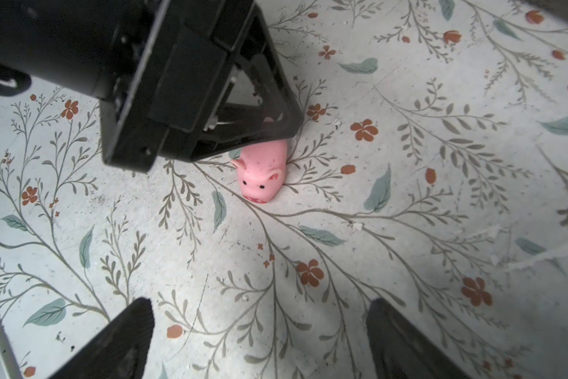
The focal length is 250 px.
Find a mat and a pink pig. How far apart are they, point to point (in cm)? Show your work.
Mat: at (417, 260), depth: about 14.3 cm
Pink pig: at (262, 171), depth: about 15.1 cm
Offset across the image: about 10.1 cm
Depth offset = 15.1 - 14.3 = 0.8 cm
Straight-line distance = sqrt(offset across the image^2 + depth offset^2) = sqrt(10.1^2 + 0.8^2) = 10.1 cm
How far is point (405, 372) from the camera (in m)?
0.076
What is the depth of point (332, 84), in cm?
18.6
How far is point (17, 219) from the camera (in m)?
0.204
